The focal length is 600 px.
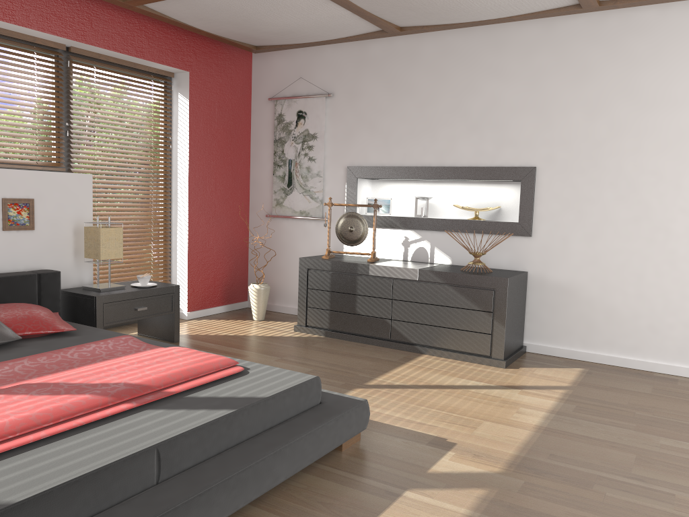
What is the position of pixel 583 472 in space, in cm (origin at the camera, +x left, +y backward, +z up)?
(-98, -246, -88)

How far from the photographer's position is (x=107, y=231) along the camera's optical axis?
3966 millimetres

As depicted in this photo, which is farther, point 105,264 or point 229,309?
point 229,309

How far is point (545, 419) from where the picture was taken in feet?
10.1

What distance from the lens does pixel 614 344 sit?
416 centimetres

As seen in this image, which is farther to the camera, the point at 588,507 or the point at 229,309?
the point at 229,309

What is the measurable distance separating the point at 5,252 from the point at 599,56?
13.4ft

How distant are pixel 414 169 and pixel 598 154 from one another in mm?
1381

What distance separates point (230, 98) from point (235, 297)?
72.9 inches

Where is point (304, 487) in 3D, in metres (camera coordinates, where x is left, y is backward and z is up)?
(0.15, -2.25, -0.86)

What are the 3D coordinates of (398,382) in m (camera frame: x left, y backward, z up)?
(-0.33, -3.59, -0.75)

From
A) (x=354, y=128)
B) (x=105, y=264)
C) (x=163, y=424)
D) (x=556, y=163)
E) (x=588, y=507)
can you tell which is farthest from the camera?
(x=354, y=128)

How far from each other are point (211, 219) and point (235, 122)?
94 cm

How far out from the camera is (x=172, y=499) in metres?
1.76

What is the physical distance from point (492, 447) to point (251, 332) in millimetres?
2550

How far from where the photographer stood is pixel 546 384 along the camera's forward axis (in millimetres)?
3656

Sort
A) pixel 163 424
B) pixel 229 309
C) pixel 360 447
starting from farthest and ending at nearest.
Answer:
1. pixel 229 309
2. pixel 360 447
3. pixel 163 424

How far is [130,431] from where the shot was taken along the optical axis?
6.38 ft

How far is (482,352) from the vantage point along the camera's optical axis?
4074 mm

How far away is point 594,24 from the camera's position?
4.09 m

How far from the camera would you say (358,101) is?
508 cm

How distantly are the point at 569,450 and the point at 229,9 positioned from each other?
3392 mm

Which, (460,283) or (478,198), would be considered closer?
(460,283)
